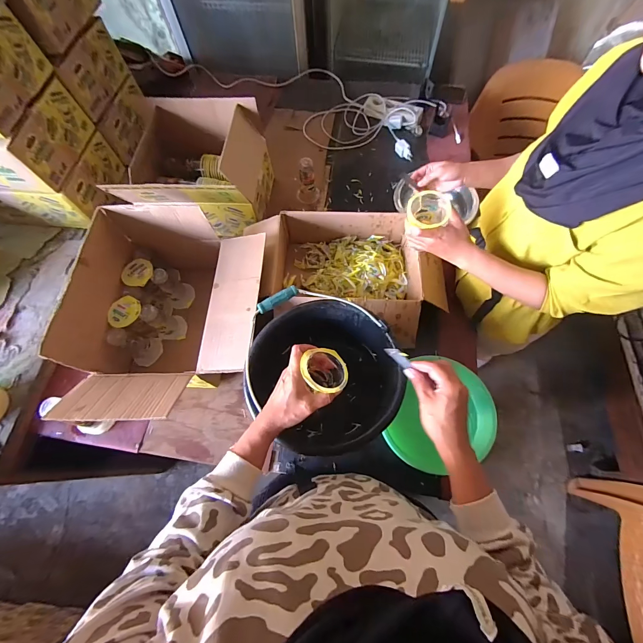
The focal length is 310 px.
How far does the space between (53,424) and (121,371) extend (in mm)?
196

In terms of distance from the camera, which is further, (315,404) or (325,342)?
(325,342)

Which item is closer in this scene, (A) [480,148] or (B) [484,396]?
(B) [484,396]

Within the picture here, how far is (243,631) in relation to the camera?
0.19m

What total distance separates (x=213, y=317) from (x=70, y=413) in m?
0.30

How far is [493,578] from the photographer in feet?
0.78

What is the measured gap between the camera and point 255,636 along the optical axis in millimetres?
190

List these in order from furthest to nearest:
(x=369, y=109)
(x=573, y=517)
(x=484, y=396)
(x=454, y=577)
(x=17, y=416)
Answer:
(x=573, y=517) > (x=369, y=109) > (x=17, y=416) > (x=484, y=396) > (x=454, y=577)

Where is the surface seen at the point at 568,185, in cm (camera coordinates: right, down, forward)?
(37.2, -20.6, 47.2)

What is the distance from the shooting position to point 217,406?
29.20 inches

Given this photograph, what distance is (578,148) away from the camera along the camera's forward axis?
472 mm

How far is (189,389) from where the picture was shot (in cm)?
75.2

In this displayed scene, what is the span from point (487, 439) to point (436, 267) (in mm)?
401

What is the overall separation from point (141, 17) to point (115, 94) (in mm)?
1066

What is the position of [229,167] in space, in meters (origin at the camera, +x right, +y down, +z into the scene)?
(-0.218, -0.366, 0.741)

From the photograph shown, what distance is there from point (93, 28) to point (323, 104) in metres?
0.69

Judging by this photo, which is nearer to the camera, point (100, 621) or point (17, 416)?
point (100, 621)

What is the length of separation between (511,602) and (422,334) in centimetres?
69.5

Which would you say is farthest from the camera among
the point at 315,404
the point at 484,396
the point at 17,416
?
the point at 17,416

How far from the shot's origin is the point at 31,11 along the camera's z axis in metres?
0.67

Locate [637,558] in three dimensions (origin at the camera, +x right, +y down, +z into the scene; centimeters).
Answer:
(94.3, 70.8, 93.3)

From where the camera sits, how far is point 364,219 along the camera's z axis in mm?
807

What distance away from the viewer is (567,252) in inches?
21.35
